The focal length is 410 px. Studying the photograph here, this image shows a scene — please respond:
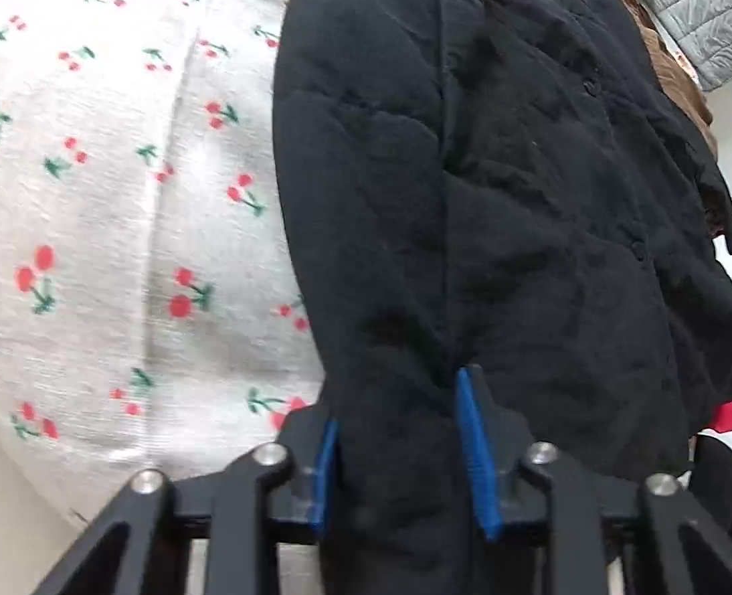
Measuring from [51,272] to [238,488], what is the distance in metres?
0.073

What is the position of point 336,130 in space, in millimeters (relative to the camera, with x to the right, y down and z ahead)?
(-9, -50, 117)

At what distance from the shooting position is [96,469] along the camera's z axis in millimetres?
81

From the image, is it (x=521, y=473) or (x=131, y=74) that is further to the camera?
(x=131, y=74)

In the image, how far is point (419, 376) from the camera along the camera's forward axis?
0.111m

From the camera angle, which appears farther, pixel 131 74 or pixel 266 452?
pixel 131 74

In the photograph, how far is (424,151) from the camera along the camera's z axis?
127 mm

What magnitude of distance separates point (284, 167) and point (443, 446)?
0.297 ft

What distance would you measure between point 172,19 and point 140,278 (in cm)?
9.9

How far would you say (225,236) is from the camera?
0.116m

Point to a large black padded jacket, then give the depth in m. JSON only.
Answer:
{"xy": [486, 175], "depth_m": 0.141}

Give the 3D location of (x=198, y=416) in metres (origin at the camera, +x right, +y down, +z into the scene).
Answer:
(-0.044, 0.031, 0.098)

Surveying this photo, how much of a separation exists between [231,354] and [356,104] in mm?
84

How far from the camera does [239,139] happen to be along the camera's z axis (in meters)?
0.125

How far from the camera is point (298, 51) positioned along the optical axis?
119 millimetres

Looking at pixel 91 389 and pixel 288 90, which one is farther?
pixel 288 90

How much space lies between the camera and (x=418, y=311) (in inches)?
4.54

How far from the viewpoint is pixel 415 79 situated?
0.428 feet
